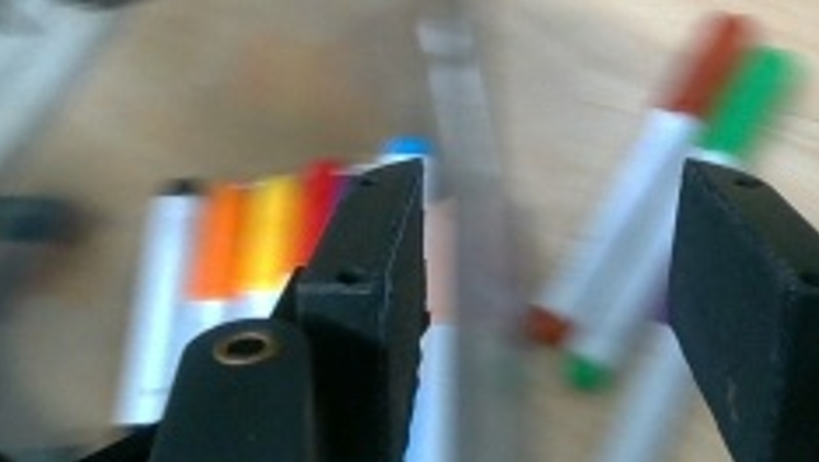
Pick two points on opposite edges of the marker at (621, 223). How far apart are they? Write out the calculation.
True span ~ 13.4 cm
Opposite edges: (550, 342), (745, 19)
Apparent span = sqrt((745 - 550)**2 + (342 - 19)**2) = 377 px
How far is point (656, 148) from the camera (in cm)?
25.9
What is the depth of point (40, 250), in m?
0.34
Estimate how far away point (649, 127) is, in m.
0.26
